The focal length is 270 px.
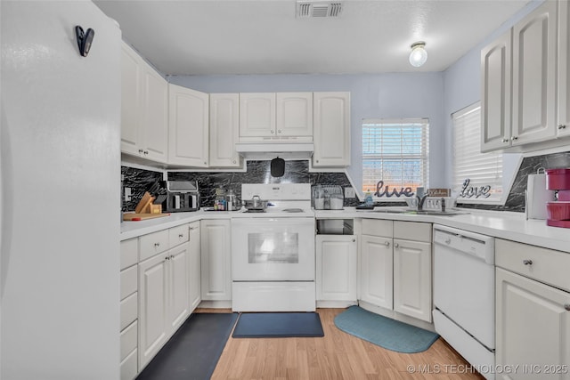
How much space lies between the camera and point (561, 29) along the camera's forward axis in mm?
1368

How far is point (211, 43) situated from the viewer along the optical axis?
2.49 meters

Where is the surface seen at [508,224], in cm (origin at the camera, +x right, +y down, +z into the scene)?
(131, 20, 156)

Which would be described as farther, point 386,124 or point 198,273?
point 386,124

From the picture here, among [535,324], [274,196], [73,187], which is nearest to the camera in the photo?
[73,187]

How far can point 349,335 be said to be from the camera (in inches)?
81.5

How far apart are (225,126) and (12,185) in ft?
7.82

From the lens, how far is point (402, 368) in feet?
5.53

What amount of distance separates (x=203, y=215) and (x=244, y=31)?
168 cm

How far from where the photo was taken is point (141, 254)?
1.48 metres

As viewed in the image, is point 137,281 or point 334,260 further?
point 334,260

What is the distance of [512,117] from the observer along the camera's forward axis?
66.3 inches

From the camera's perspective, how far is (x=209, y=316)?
2404 millimetres

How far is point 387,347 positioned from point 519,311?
93 cm

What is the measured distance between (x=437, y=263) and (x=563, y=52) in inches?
55.4

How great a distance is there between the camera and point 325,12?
6.64ft

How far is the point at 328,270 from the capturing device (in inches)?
98.7

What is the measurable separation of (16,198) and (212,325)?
6.48ft

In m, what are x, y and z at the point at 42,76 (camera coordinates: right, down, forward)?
(-0.63, -0.29, 0.69)

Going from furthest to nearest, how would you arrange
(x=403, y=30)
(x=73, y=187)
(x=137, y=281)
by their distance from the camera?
(x=403, y=30) → (x=137, y=281) → (x=73, y=187)

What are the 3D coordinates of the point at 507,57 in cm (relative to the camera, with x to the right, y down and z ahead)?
(143, -85, 170)

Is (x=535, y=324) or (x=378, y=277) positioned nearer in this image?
(x=535, y=324)

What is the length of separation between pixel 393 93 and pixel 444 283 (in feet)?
7.23
